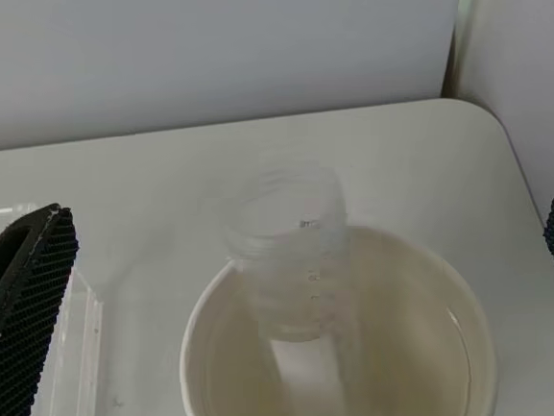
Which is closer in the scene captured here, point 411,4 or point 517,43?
point 517,43

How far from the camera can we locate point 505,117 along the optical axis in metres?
0.303

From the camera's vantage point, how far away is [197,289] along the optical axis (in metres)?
0.272

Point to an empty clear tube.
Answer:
(298, 293)

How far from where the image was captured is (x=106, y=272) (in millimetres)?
281

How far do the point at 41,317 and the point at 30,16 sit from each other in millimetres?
219

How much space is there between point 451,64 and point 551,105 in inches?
3.69

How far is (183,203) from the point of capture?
0.301 m

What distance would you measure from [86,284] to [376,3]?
0.612ft

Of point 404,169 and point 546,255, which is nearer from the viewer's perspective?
point 546,255

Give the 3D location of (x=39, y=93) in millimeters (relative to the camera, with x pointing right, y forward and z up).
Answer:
(-122, 321, 58)

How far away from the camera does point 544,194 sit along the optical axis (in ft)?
0.882

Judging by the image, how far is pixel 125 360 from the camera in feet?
0.832

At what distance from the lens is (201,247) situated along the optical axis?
284mm

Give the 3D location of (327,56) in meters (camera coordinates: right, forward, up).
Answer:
(0.025, 0.323, 0.076)

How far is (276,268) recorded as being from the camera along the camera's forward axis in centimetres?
17.3

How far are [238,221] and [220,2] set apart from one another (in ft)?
0.331

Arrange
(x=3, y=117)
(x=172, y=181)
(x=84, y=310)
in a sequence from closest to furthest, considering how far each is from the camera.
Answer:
(x=84, y=310) < (x=172, y=181) < (x=3, y=117)
